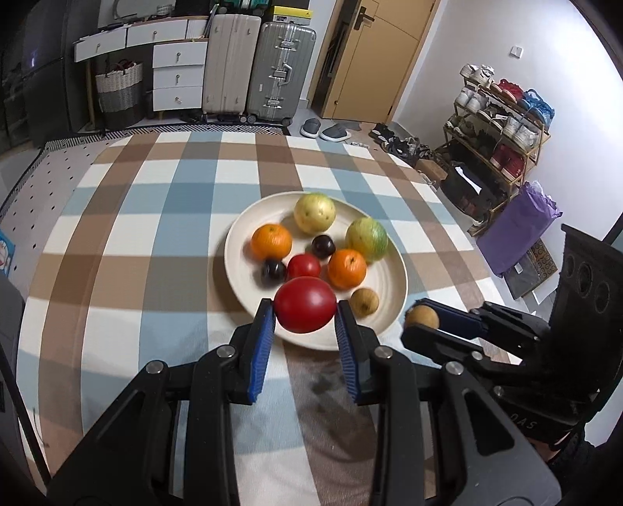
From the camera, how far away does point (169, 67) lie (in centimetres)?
100.3

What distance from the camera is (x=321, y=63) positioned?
1.64 metres

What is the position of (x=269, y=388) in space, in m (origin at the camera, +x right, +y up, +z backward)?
(-0.029, -0.119, -0.172)

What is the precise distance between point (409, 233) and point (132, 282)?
1.254ft

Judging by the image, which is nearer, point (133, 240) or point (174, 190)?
point (133, 240)

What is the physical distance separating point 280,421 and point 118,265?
0.726 feet

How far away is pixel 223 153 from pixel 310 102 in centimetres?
198.1

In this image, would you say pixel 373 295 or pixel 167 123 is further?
pixel 167 123

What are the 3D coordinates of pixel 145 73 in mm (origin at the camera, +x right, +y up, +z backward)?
(-1085, 1162, -1040)

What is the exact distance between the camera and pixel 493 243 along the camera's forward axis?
1.13 metres

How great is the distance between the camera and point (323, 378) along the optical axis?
0.19 metres

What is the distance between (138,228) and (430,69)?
2.60m

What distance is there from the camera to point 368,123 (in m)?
2.13

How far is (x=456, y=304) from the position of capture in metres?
0.28

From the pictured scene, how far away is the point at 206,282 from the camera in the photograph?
22.0 centimetres

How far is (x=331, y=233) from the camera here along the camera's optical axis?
29.8cm

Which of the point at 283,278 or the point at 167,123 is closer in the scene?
the point at 283,278

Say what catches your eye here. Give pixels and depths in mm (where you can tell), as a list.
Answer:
- shoe rack (502,129)
- round tomato (305,309): 111 mm
- checked-cloth table (155,233): 239 mm
- checked-cloth bench (129,249): 215 mm
